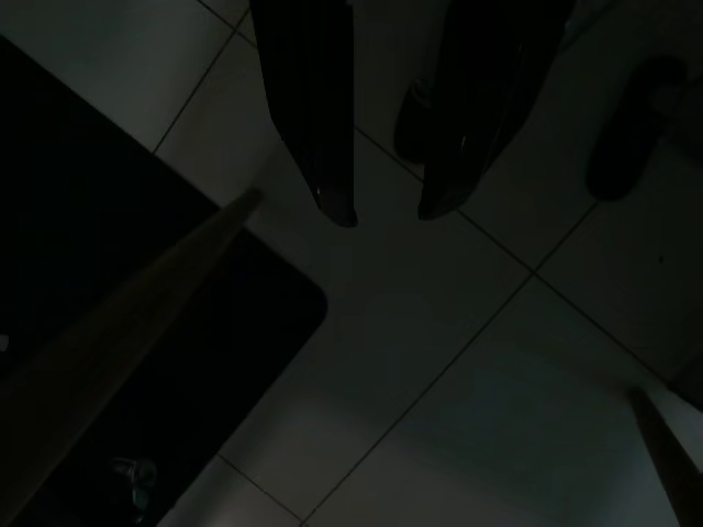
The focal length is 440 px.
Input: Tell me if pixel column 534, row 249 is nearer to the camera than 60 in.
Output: yes
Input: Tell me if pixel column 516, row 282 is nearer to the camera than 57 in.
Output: yes
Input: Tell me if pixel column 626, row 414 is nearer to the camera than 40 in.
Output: yes
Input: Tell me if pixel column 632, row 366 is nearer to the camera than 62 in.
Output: yes
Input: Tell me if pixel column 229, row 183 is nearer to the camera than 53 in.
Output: yes
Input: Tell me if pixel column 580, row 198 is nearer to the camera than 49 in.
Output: yes
